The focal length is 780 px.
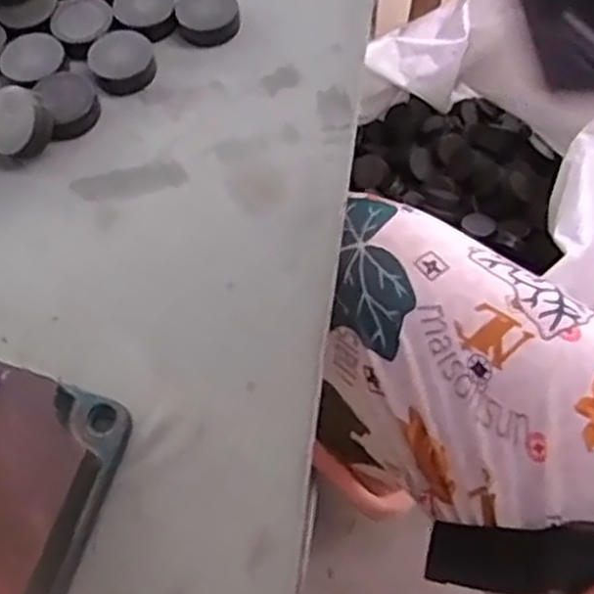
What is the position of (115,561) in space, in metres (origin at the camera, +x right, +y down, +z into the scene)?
(-0.069, 0.100, 0.296)

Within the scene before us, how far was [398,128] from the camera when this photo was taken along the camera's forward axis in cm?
39.5

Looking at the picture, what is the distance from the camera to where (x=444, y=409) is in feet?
1.364

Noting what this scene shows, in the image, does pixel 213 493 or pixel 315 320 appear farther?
pixel 315 320

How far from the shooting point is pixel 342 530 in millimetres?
965

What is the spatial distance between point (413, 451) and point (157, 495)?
0.569ft

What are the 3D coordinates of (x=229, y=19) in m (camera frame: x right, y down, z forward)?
(-0.036, -0.147, 0.406)

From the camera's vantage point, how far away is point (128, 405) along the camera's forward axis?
1.079ft

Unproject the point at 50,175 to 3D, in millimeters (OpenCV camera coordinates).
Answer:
(-122, -60, 382)

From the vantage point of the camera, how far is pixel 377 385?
1.425 feet

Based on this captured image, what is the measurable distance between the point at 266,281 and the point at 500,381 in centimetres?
13.9

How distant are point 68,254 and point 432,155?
18.7 cm

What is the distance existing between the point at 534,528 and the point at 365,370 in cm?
11.8

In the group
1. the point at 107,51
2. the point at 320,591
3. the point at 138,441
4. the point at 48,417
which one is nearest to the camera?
the point at 48,417

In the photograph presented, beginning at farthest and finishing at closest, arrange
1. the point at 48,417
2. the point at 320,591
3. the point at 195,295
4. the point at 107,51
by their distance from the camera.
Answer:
the point at 320,591
the point at 107,51
the point at 195,295
the point at 48,417

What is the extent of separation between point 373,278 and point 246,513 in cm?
16.6

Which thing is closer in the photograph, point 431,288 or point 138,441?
point 138,441

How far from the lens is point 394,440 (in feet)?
1.460

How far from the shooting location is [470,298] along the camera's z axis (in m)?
0.413

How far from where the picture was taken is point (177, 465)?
314 millimetres

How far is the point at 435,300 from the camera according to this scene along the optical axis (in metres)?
0.418

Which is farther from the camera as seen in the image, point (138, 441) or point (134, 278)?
point (134, 278)

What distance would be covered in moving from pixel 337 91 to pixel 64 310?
174 mm
